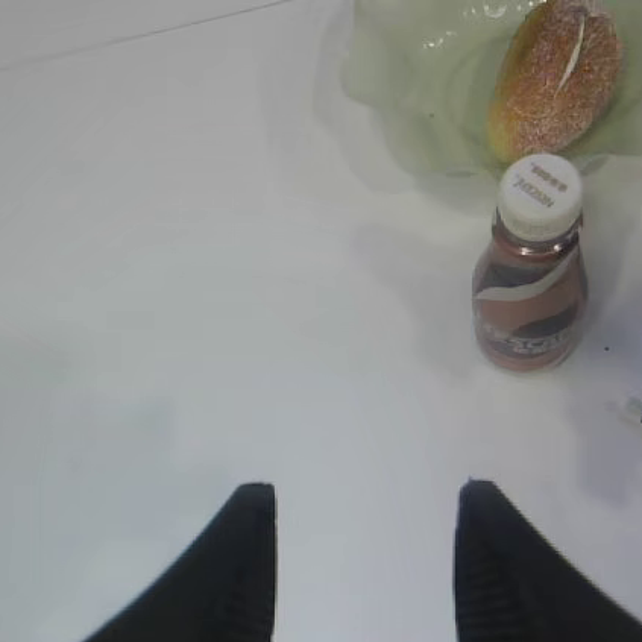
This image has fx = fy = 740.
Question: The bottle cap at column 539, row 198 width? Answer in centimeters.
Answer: 3.1

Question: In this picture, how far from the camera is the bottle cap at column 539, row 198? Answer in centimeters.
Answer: 28.8

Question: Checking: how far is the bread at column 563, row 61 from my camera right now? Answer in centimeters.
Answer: 42.7

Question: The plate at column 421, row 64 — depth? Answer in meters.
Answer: 0.509

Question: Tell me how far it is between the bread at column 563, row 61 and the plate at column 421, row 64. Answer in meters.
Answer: 0.114

